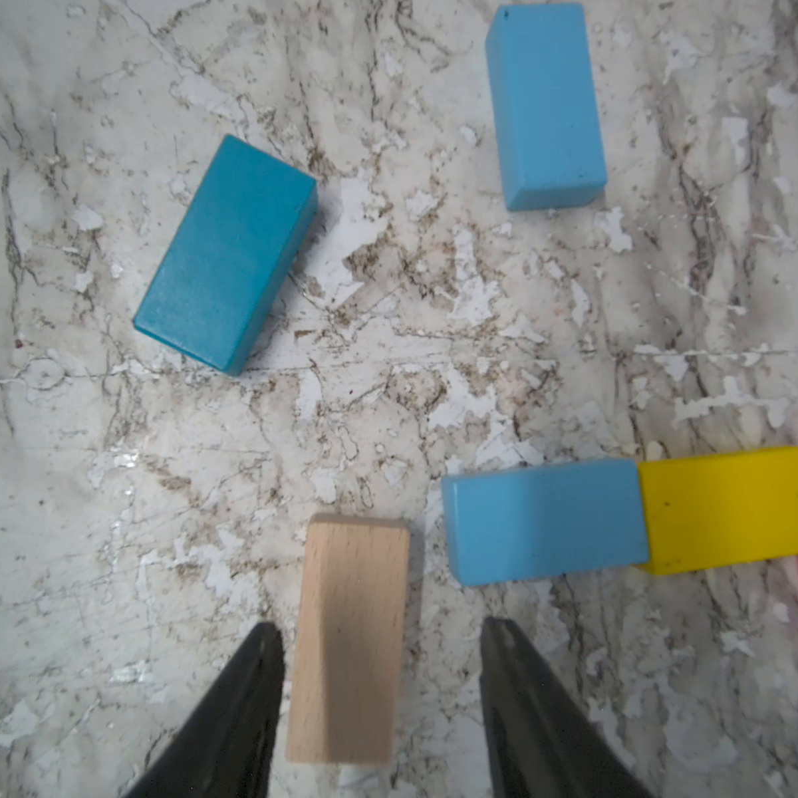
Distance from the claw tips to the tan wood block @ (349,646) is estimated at 0.033 m.
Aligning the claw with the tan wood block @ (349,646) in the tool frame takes 0.007 m to the left and 0.025 m down.
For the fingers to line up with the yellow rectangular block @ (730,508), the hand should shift 0.108 m to the right.
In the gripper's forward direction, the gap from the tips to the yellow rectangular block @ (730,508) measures 0.045 m.
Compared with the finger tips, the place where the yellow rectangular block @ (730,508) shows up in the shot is higher.
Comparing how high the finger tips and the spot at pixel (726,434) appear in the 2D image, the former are lower.
